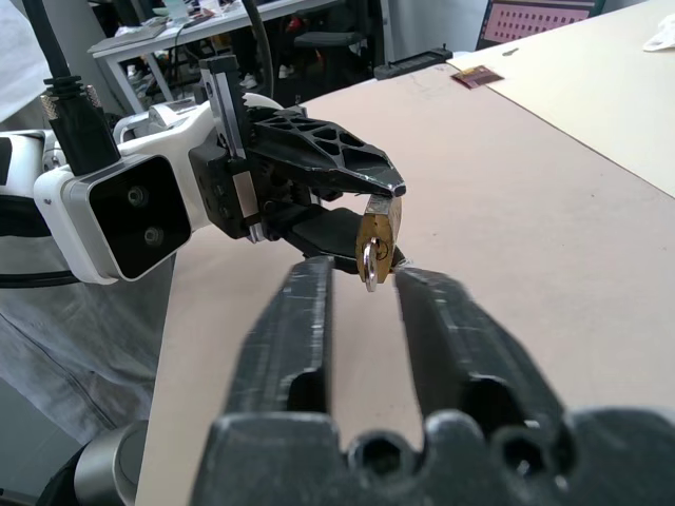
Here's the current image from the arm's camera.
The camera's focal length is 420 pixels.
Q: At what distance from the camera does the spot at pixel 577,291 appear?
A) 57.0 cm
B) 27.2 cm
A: B)
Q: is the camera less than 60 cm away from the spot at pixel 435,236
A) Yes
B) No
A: A)
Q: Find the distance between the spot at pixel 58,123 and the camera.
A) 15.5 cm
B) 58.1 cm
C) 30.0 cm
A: A)
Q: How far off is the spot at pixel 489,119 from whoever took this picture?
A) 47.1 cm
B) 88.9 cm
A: A)
